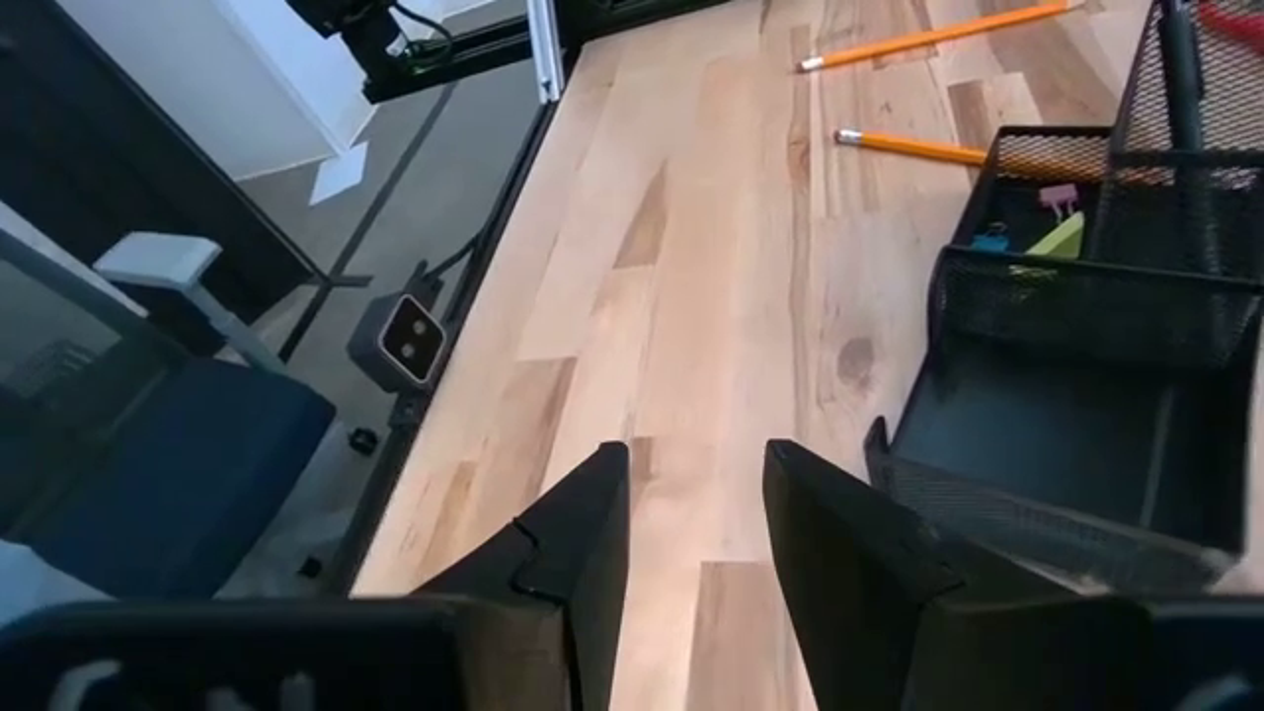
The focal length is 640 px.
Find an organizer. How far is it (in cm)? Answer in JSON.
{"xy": [1063, 451], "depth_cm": 25.0}
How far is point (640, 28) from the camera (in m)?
0.635
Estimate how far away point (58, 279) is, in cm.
114.1
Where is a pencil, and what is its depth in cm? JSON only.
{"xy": [875, 50], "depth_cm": 46.7}
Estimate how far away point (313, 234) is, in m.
2.514
